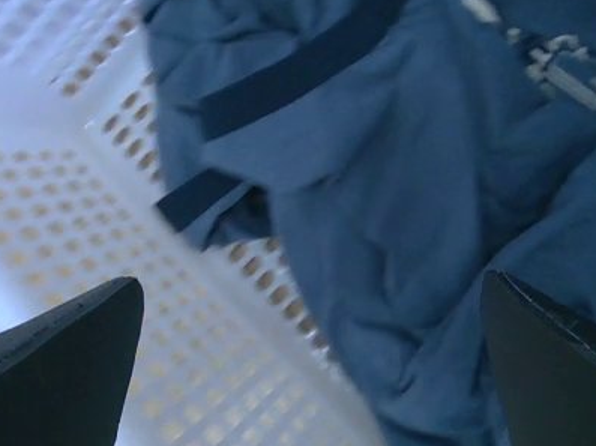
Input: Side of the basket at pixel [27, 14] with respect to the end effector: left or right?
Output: Left
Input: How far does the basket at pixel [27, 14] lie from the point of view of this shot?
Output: Approximately 25.0 cm
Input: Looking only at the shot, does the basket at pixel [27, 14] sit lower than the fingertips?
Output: No
